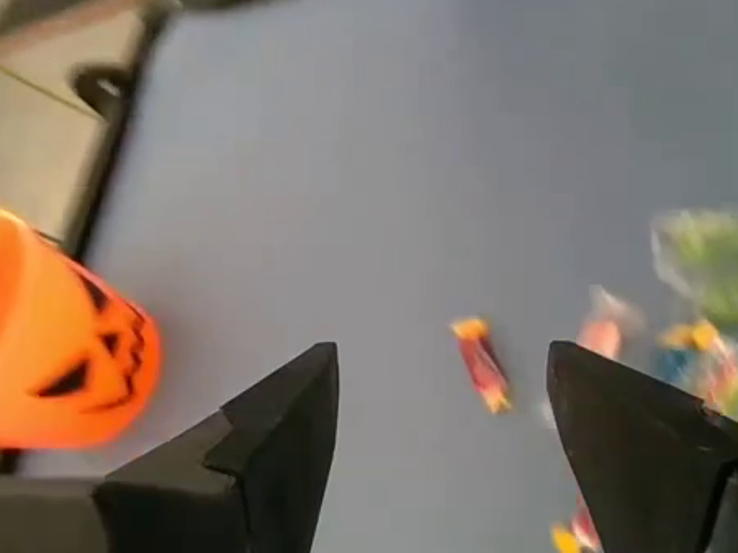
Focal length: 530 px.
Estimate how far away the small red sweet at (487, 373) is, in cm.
28.7
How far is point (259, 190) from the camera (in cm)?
42.0
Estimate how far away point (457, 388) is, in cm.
29.4
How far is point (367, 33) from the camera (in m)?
0.450
